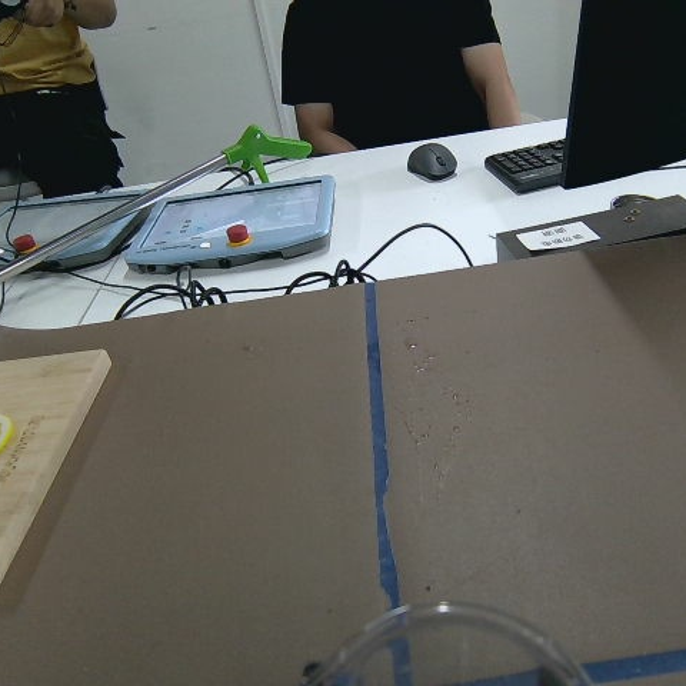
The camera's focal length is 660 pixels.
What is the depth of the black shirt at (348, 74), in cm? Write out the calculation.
Actual size ≈ 41.8 cm
Edge pixels: (283, 74), (466, 74)
Size in pixels = 466 - 283 = 183 px
Distance = focal length × actual size / size in pixels = 660 × 41.8 / 183 = 150.8 cm
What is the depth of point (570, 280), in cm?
59.7
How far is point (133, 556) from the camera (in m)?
0.406
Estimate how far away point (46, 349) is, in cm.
60.8
